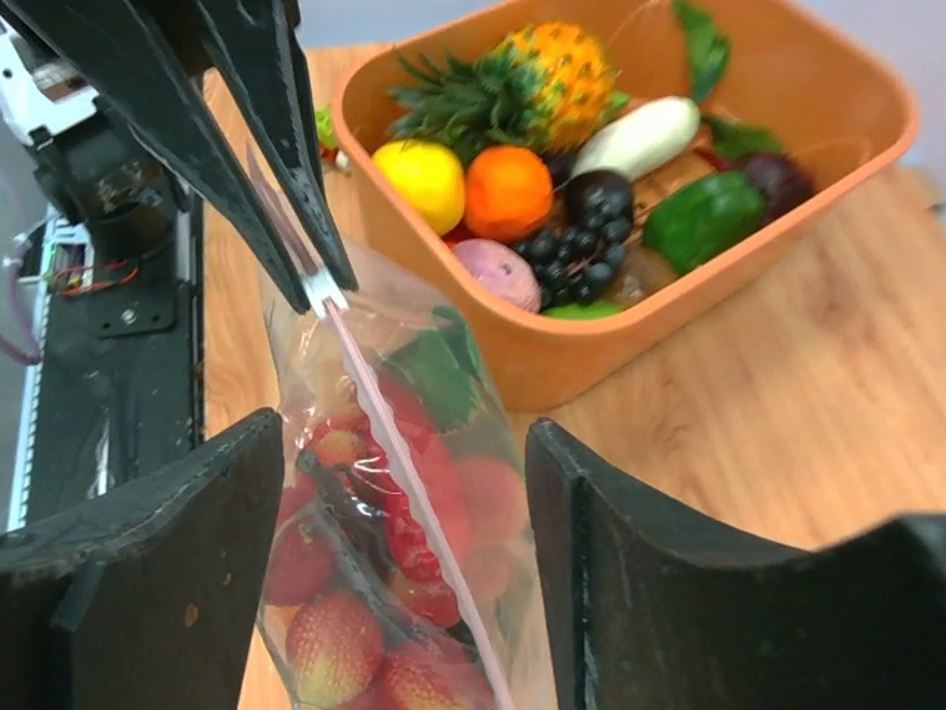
If the green pepper seen at (702, 219) stays put and the pineapple is nudged sideways toward it, is the pineapple nudged left or right? -> right
If a robot told to pick up whichever of the green pepper seen at (702, 219) or the lemon is on the right grabbed the wrong one, which did it grab? -> the lemon
